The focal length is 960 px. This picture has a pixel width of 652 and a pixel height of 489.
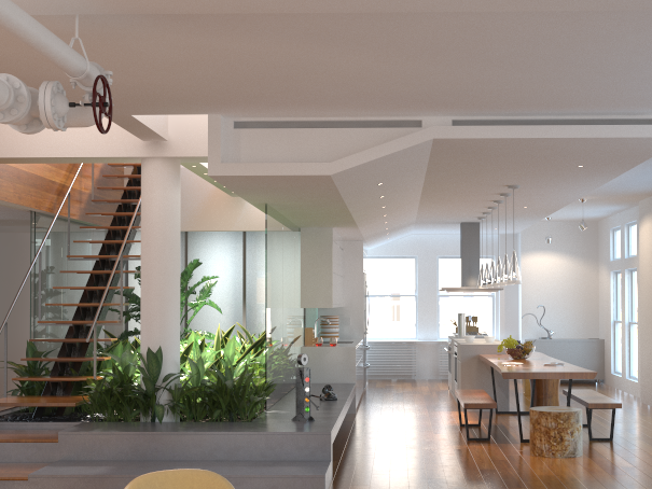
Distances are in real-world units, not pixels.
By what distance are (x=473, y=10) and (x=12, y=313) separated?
999 cm

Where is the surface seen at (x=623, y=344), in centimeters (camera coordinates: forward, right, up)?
(1409, 447, -150)

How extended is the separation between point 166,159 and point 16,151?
49.3 inches

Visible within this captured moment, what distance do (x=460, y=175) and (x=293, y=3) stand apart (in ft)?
16.0

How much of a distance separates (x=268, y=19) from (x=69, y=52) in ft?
3.18

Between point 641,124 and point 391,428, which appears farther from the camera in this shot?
point 391,428

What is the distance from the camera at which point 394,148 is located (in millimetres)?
6823

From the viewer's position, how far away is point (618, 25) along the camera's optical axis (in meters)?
4.62

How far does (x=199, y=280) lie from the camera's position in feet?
37.3

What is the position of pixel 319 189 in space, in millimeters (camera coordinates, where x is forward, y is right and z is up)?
(7694, -49, 443)

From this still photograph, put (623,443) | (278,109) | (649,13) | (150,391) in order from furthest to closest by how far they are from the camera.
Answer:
(623,443) > (150,391) > (278,109) > (649,13)

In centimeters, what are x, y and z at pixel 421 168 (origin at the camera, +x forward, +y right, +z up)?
(823, 83, 65)

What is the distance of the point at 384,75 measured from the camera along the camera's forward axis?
5711mm

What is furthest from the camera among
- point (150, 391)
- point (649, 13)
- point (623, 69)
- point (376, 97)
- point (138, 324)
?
point (138, 324)

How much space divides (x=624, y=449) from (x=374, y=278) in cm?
859

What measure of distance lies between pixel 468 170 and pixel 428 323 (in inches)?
330

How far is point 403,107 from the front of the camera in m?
6.62

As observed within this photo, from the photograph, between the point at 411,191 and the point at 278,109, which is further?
the point at 411,191

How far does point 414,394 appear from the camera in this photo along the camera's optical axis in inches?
544

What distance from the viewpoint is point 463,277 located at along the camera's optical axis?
13947 mm

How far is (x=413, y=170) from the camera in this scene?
8.18 metres

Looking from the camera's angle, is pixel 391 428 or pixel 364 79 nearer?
pixel 364 79

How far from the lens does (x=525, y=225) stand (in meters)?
14.6
